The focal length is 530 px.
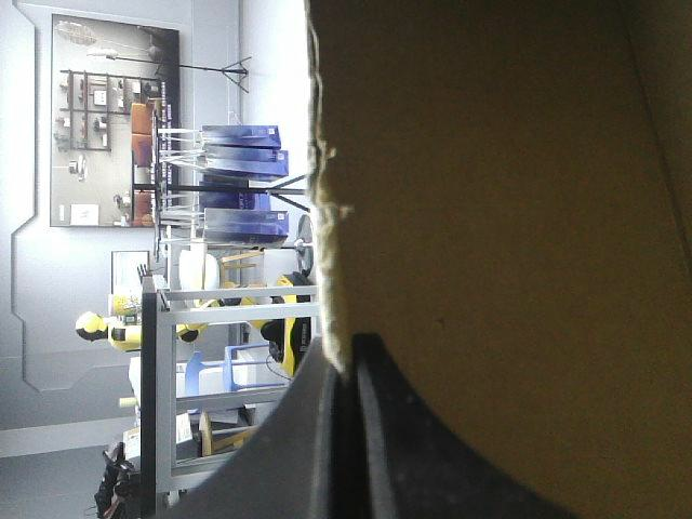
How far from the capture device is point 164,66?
582.8 cm

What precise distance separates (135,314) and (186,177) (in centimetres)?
71.4

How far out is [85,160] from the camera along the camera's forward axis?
5.74 meters

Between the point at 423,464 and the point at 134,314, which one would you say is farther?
the point at 134,314

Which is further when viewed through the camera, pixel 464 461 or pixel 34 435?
pixel 34 435

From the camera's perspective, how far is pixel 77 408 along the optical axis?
5.05 meters

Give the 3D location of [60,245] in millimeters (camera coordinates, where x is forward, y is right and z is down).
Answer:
(5443, -2840, 133)

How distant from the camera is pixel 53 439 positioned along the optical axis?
193.21 inches

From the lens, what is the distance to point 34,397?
195.32 inches

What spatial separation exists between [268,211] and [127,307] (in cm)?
82.6

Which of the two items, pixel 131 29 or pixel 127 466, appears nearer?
pixel 127 466

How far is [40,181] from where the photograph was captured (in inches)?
217.39

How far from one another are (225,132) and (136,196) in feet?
12.44

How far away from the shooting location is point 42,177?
5.54 metres

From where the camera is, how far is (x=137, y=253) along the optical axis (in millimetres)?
5670

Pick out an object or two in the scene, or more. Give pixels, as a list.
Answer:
- board (487, 217)

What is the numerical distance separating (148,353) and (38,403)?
4.04 metres

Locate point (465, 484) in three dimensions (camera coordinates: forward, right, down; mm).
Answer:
(64, 15, 30)
